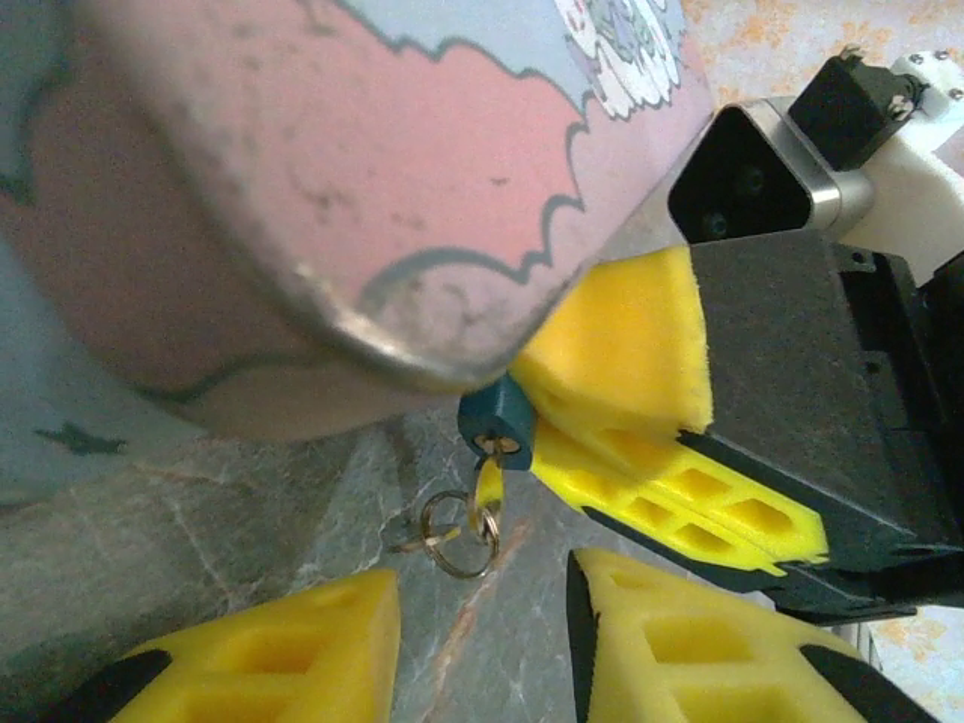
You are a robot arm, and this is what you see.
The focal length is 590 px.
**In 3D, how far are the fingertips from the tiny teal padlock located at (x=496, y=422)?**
2.5 cm

